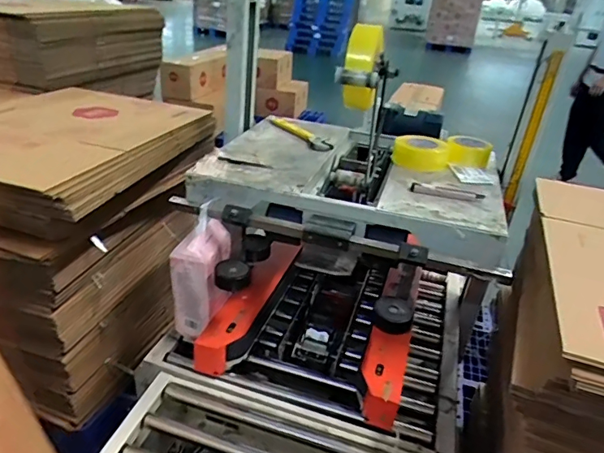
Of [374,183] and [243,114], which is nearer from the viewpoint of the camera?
[374,183]

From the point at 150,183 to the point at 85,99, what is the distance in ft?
1.215

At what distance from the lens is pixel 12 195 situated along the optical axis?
0.917m

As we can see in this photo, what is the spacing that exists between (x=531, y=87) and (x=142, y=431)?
113.7 centimetres

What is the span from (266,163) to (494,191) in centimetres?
52.4

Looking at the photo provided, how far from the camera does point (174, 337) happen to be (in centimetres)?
115.1

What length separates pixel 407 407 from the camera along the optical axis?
3.457ft

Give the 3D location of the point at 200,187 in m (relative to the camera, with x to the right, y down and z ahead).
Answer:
(-0.221, -0.085, 1.036)

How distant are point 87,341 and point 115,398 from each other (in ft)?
0.802

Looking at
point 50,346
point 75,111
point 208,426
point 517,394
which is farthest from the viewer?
point 75,111

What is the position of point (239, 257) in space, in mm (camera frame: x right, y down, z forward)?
(-138, 69, 1052)

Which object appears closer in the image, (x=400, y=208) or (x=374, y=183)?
(x=400, y=208)

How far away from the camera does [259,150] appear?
1175mm

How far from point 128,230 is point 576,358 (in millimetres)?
1062

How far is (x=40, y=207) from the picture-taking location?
921mm

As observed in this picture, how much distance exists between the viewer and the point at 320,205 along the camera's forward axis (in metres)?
0.974

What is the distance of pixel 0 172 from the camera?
3.327 ft

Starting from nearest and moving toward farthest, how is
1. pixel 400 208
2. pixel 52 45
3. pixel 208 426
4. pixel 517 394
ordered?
pixel 517 394, pixel 400 208, pixel 208 426, pixel 52 45

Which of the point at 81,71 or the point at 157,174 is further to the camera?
the point at 81,71

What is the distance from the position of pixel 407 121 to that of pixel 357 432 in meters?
0.859

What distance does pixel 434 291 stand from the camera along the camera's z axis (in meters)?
1.453

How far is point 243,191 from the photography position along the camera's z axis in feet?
3.309

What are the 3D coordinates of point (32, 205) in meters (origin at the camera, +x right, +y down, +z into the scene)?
(-0.521, -0.040, 0.923)
